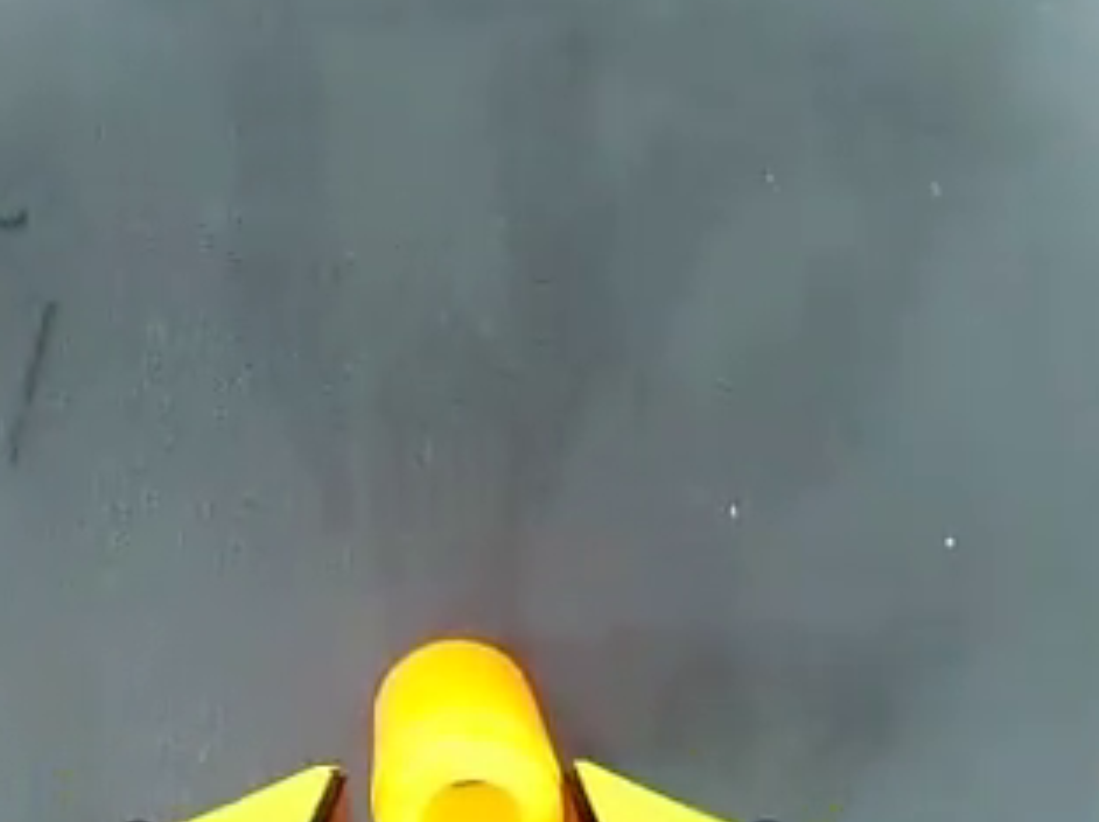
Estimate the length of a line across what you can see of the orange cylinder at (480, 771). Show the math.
Real span ≈ 2.7 cm
Endpoints: (372, 771), (558, 771)
Span in pixels = 558 − 372 = 186 px
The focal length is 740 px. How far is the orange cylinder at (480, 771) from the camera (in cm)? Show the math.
Distance from the camera = focal length × real span ÷ span in pixels = 740 × 2.7 ÷ 186 = 10.7 cm
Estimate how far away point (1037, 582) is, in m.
0.15
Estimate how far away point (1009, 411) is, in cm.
14.9
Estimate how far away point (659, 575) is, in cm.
14.5
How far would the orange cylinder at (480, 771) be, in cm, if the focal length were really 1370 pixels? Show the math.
Distance from the camera = focal length × real span ÷ span in pixels = 1370 × 2.7 ÷ 186 = 19.9 cm
